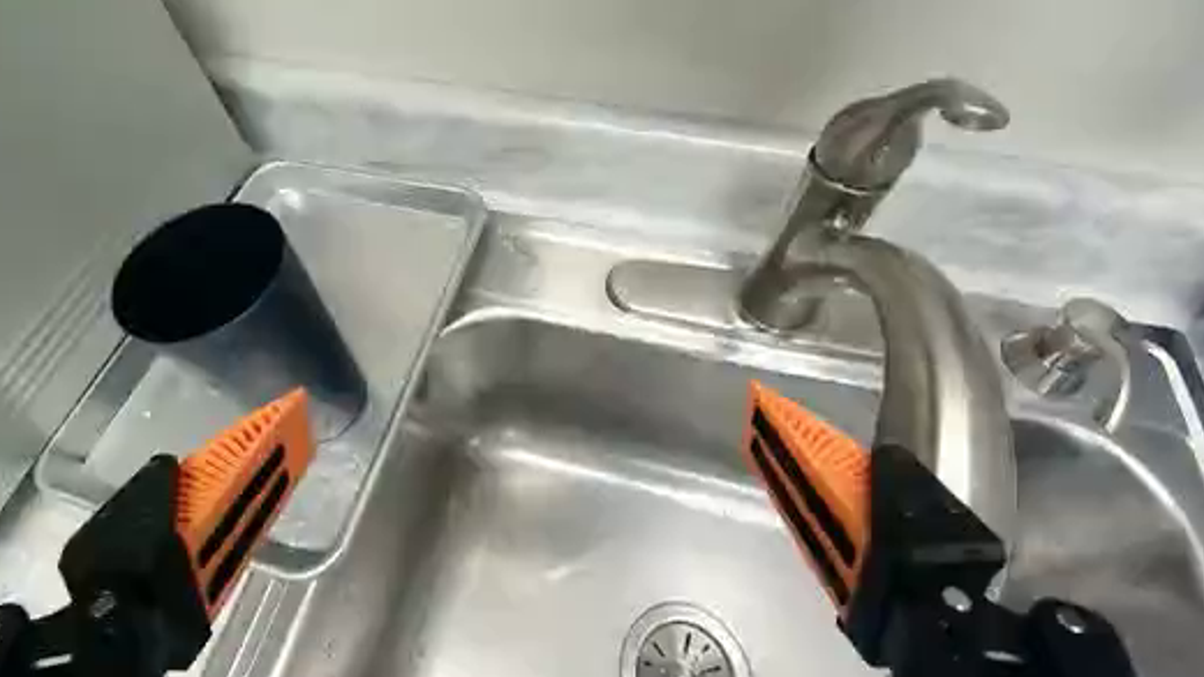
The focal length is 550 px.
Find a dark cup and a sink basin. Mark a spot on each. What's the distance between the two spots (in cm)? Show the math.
Dark cup: at (216, 289), depth ≈ 33.1 cm
Sink basin: at (571, 555), depth ≈ 53.4 cm
Gap across the image ≈ 35.0 cm
Depth gap = 53.4 - 33.1 = 20.3 cm
Distance = sqrt(gap across the image^2 + depth gap^2) = sqrt(35.0^2 + 20.3^2) = 40.5 cm
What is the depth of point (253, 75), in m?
0.50
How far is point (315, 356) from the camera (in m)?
0.32
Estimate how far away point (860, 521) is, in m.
0.12
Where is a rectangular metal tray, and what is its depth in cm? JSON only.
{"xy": [387, 243], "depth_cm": 49.8}
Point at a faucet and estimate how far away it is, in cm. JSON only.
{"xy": [941, 387], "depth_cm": 19.3}
